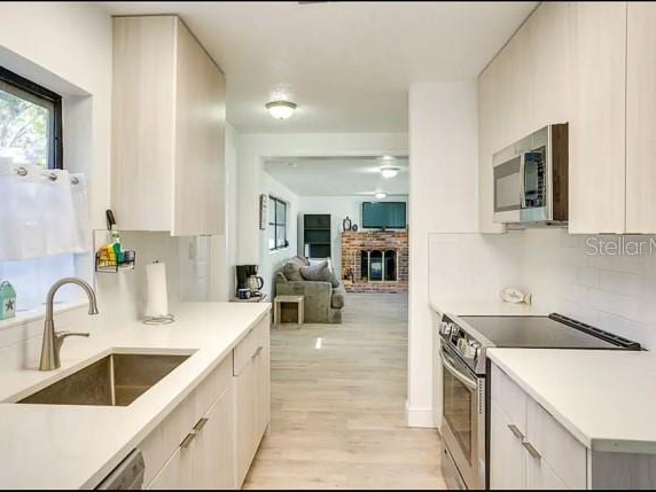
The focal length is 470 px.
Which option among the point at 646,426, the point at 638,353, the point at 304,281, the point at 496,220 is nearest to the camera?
the point at 646,426

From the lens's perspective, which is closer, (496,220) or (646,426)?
(646,426)

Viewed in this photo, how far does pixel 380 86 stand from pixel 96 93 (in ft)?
5.50

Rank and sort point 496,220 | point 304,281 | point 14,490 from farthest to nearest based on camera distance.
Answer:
point 304,281
point 496,220
point 14,490

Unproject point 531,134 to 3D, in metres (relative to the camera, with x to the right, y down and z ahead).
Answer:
(0.82, -0.45, 1.91)

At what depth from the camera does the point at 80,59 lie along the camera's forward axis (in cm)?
176

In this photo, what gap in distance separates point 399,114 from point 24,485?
3.38 metres

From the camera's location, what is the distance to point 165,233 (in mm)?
2654

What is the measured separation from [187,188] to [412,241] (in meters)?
1.48

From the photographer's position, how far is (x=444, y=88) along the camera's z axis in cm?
294

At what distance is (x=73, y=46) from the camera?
1625 millimetres

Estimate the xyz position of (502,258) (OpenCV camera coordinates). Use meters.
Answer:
(1.09, 0.08, 2.96)

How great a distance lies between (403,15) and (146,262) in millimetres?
2112

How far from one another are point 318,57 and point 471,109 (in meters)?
1.21

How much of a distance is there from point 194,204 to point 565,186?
1558 mm

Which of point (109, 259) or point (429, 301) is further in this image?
point (429, 301)

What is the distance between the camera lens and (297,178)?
753 cm

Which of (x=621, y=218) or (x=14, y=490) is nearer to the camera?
(x=14, y=490)

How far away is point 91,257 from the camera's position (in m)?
1.87

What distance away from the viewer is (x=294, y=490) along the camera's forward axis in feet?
1.74

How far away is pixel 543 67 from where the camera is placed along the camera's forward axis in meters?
1.90

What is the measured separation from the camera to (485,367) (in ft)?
5.97

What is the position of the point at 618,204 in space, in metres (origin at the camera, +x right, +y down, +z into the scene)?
(0.84, -0.12, 1.37)
